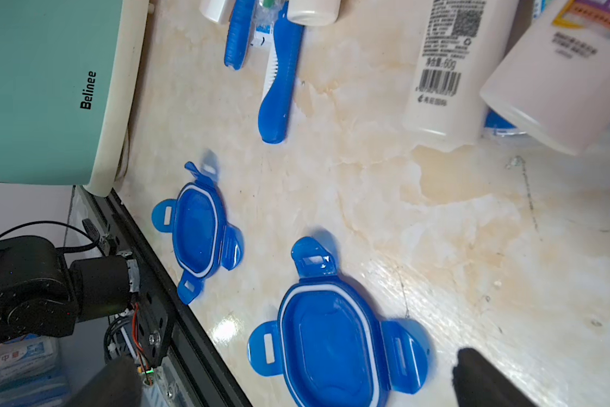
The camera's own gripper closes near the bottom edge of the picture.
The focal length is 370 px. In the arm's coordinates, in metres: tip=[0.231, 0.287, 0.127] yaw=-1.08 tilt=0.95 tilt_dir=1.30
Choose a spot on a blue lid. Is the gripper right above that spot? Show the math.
Blue lid: at (329, 349)
Spot straight below the gripper: (470, 306)
Error right in the picture ≈ -0.090 m
Error up in the picture ≈ -0.039 m
Picture right, in the arm's axes = (cos(yaw), sin(yaw)) = (cos(-1.08), sin(-1.08)) = (0.471, -0.882)
Picture up, in the arm's axes = (-sin(yaw), cos(yaw)) = (0.882, 0.471)
Move = error right × picture right + error up × picture up = -0.090 × (0.471, -0.882) + (-0.039) × (0.882, 0.471) = (-0.077, 0.061) m
Target = tip + move = (0.231, 0.287) + (-0.077, 0.061) = (0.154, 0.348) m
Distance to move = √((-0.077)² + 0.061²) = 0.098 m
Lined up (within 0.02 m)? 0.098 ≥ 0.02, so no
